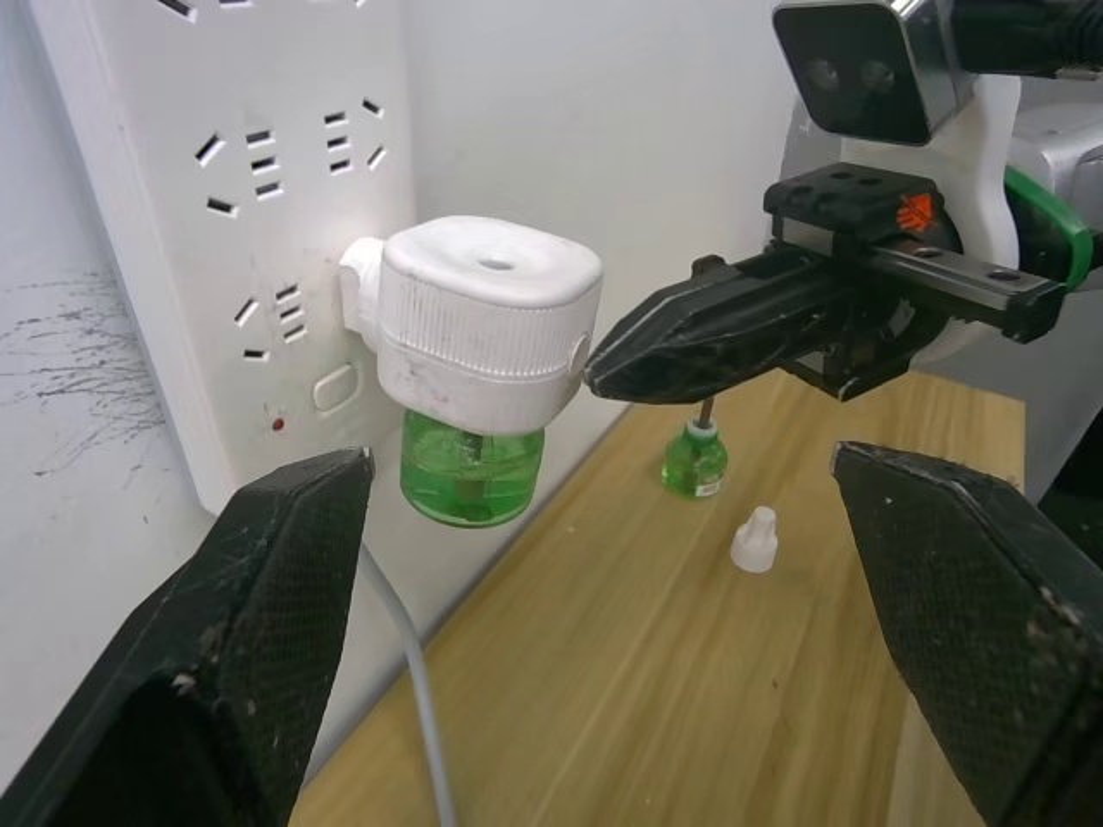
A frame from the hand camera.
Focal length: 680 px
For the small white cap at column 755, row 538 to end up at the green bottle, does it shift right or left?
a) left
b) right
a)
In the robot's view, is the small white cap at column 755, row 538 narrower than 1.3 cm?
a) Yes
b) No
b)
The small white cap at column 755, row 538 is the goal; which way does the green bottle move relative to the camera: farther or closer?
a) farther
b) closer
a)
